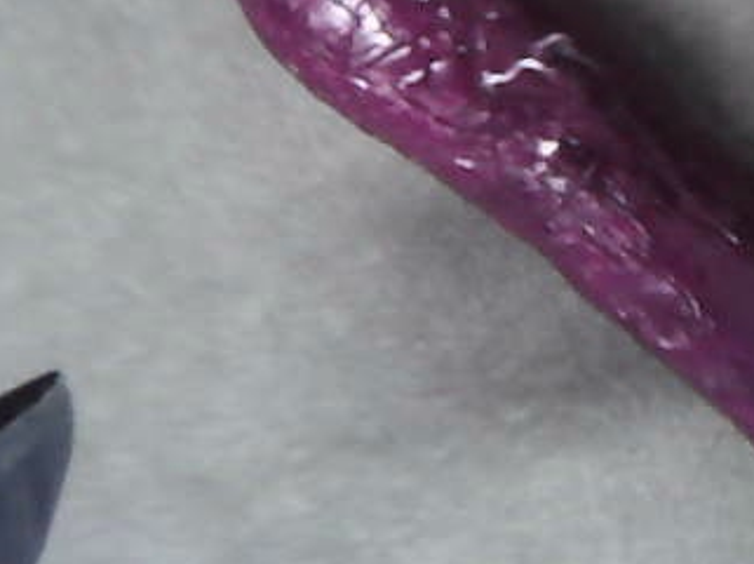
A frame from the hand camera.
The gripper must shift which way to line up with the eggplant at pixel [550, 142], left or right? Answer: Right
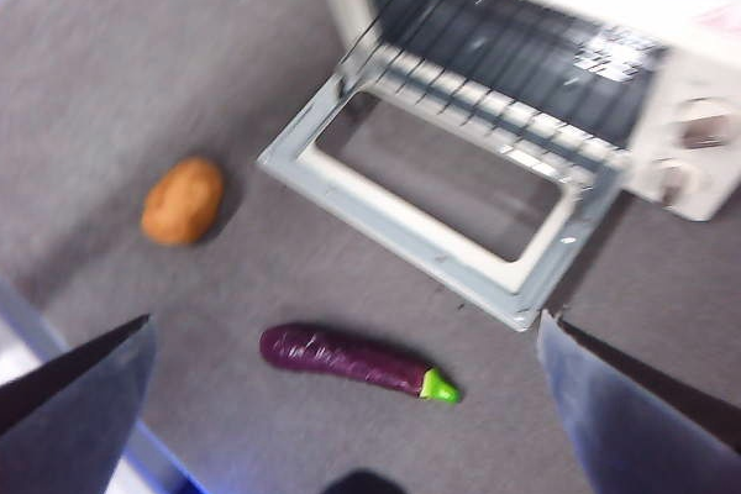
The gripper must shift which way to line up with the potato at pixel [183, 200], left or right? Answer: Left
